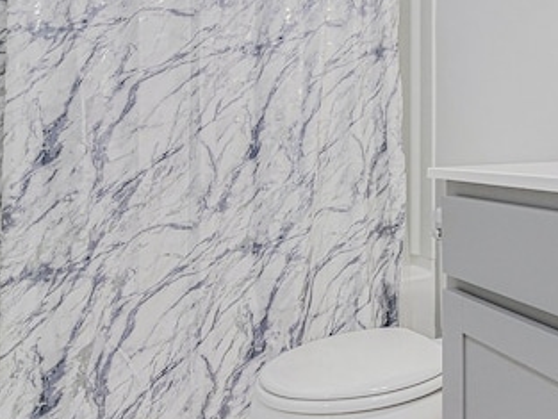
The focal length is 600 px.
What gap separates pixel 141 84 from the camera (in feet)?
5.16

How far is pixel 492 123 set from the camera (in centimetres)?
155

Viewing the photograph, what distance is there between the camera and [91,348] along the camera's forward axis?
5.22 ft

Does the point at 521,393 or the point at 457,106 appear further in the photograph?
the point at 457,106

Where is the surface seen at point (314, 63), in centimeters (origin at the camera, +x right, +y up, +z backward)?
(10, 42, -171)

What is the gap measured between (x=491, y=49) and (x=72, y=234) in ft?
3.81

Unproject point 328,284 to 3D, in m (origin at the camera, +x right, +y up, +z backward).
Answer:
(0.15, -0.22, -1.78)

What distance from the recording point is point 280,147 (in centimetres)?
168

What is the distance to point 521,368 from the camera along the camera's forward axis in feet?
2.63

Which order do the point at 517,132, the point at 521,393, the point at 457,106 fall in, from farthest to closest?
the point at 457,106 → the point at 517,132 → the point at 521,393

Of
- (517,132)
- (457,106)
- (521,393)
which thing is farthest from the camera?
(457,106)

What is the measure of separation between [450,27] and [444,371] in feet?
3.68

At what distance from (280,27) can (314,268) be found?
2.28ft

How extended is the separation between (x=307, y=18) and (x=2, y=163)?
843 mm

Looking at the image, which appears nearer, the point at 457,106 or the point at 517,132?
the point at 517,132

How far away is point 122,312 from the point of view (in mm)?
1615

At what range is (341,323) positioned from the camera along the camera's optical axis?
1.79 metres

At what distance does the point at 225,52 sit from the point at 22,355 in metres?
0.86

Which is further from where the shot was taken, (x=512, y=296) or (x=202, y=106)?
(x=202, y=106)

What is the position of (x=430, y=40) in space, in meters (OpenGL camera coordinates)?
(0.48, 0.54, -1.82)

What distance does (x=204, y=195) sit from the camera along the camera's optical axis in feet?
5.40

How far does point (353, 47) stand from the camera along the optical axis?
5.70 feet

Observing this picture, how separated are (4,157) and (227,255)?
1.86 feet
